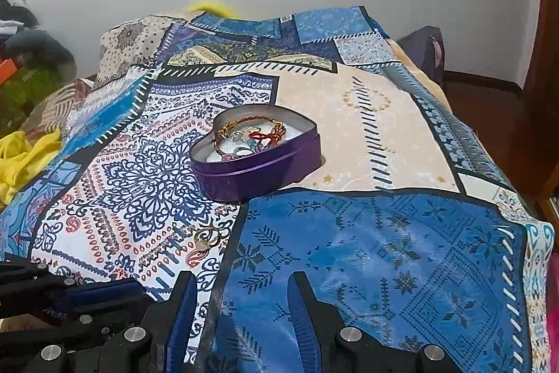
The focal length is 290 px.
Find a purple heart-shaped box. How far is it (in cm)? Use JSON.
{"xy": [259, 174], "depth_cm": 20.0}
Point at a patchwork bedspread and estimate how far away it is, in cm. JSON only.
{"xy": [410, 232], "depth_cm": 14.6}
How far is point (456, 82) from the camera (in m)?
1.286
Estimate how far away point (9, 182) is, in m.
0.503
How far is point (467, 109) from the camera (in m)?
1.125
